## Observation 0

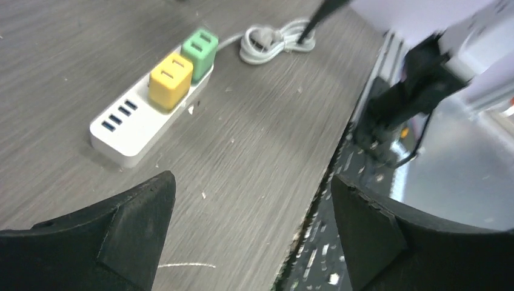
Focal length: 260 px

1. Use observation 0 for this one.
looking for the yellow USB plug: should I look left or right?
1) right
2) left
2) left
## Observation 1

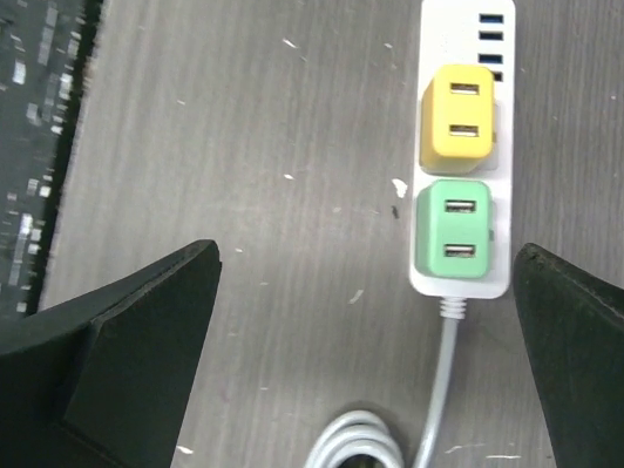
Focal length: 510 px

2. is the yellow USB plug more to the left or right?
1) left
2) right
2) right
